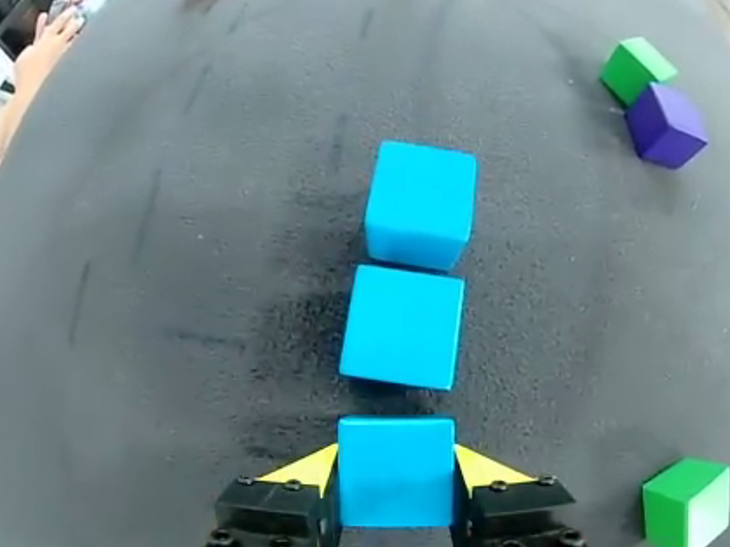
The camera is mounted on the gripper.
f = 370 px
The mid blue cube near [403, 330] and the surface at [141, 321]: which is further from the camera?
the surface at [141, 321]
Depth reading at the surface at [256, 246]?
about 13.6 centimetres
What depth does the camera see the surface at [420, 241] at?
about 10.7 centimetres
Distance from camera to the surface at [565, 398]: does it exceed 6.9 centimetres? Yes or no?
yes
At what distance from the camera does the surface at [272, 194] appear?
about 14.2 centimetres
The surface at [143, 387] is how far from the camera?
about 12.3 centimetres
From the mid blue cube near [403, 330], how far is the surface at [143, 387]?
about 10.8 centimetres
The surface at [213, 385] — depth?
about 12.2 centimetres
